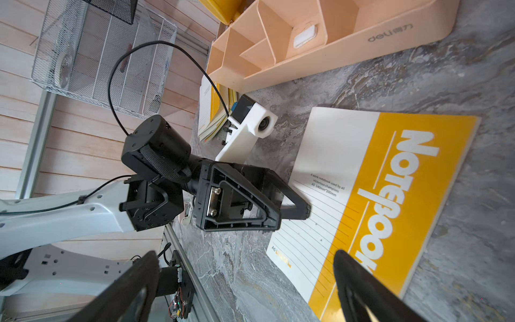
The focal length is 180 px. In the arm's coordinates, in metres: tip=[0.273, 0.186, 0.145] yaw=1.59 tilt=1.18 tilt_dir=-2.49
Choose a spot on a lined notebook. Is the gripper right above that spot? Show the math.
Lined notebook: at (378, 164)
Spot straight below the gripper: (366, 250)
Gap right in the image ≈ 0.026 m
Gap up in the image ≈ 0.072 m
Image right, in the arm's axes = (cos(yaw), sin(yaw)) = (cos(1.59), sin(1.59)) = (-0.019, 1.000)
Image up, in the arm's axes = (-sin(yaw), cos(yaw)) = (-1.000, -0.019)
Move = gap right * image right + gap up * image up = 0.026 * (-0.019, 1.000) + 0.072 * (-1.000, -0.019) = (-0.072, 0.025) m
Target = tip + move = (0.273, 0.186) + (-0.072, 0.025) = (0.201, 0.211) m
Length of the move = sqrt((-0.072)^2 + 0.025^2) = 0.076 m
Lined up (within 0.02 m)? 0.076 >= 0.02, so no
